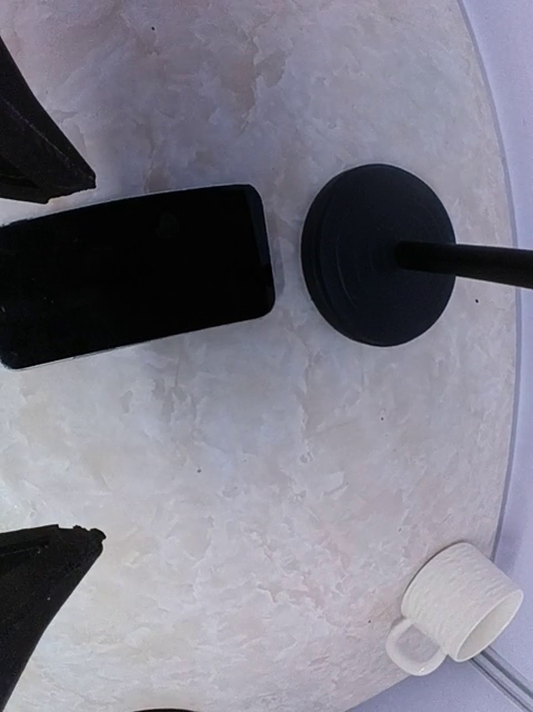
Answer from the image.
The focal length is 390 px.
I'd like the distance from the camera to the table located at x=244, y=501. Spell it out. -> Twenty-three centimetres.
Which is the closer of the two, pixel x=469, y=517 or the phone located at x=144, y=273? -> The phone located at x=144, y=273.
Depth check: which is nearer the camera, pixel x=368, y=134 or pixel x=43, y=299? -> Pixel x=43, y=299.
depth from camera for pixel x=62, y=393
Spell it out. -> Eighteen centimetres.
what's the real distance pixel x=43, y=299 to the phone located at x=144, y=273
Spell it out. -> Five centimetres.
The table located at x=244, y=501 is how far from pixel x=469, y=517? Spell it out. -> Twenty-four centimetres.
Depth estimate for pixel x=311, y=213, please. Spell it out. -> Twenty-one centimetres.
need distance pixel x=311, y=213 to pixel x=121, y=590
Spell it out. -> Twenty-six centimetres.
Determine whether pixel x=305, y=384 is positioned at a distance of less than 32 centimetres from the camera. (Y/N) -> Y.
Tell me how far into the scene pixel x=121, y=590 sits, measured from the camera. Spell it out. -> Twenty-one centimetres.
